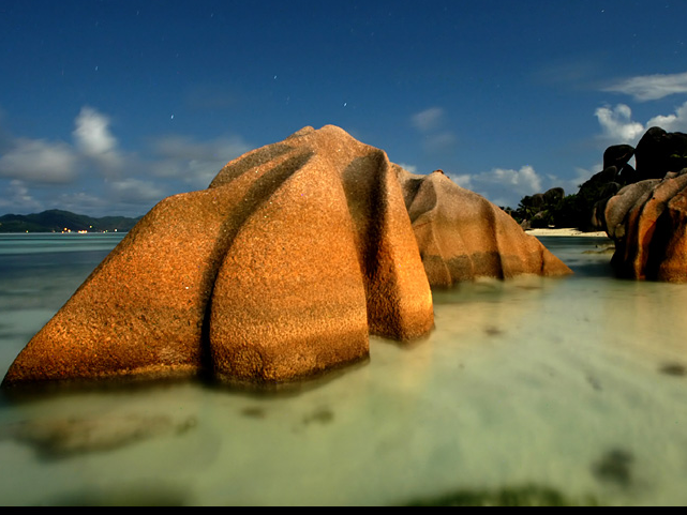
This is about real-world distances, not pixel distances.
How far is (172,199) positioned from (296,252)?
138cm

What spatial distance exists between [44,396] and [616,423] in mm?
4074

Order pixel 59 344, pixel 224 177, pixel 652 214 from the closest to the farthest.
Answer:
pixel 59 344 → pixel 224 177 → pixel 652 214

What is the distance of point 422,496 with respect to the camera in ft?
7.26

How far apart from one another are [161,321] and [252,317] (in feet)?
2.65

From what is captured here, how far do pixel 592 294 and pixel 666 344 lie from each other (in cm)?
309

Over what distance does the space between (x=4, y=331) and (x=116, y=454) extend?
4.07 m

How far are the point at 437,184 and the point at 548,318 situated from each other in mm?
4087

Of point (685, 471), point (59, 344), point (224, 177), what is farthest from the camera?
point (224, 177)

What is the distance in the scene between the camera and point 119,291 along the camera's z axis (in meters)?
3.51

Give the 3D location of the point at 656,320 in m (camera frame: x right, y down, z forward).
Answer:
(4.19, 0.85, 5.17)

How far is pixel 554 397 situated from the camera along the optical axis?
3.14 meters

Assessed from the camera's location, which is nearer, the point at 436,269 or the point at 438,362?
the point at 438,362

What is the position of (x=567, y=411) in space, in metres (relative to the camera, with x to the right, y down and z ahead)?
(1.63, 1.12, 2.92)

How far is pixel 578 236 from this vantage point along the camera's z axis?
29384mm

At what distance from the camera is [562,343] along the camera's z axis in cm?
447

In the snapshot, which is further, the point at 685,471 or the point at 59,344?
the point at 59,344

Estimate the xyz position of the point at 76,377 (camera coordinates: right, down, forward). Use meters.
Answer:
(-2.00, 0.89, 3.40)

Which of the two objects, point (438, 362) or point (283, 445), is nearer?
point (283, 445)

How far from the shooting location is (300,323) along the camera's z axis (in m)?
3.30

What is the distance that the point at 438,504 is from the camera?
85.4 inches

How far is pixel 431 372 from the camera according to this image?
12.0 feet

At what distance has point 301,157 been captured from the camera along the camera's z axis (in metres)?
4.17
